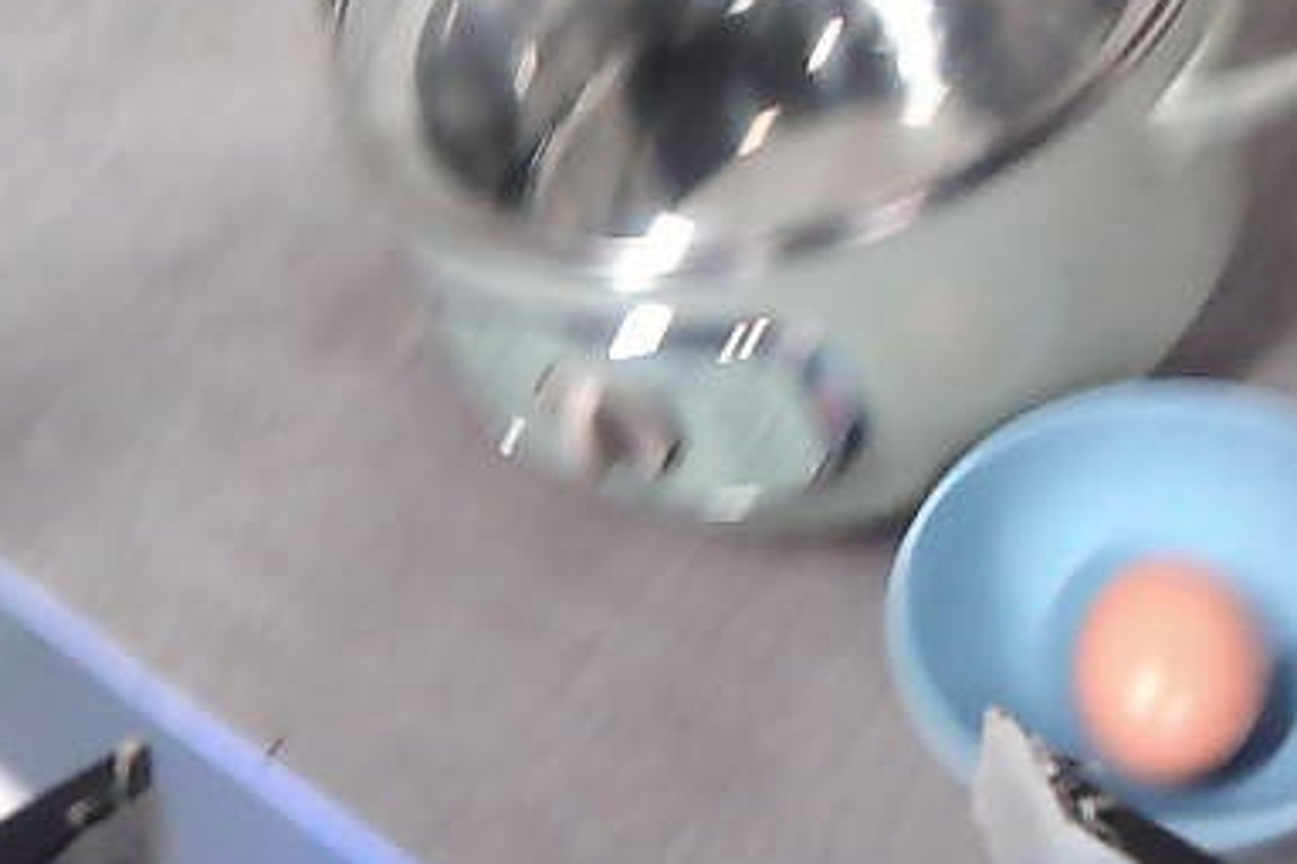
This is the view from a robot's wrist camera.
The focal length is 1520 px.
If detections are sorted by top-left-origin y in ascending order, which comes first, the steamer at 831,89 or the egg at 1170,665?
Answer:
The steamer.
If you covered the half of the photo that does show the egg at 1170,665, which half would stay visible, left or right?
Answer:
Left.
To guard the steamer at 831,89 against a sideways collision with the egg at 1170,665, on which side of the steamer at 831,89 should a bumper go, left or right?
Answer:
Right.
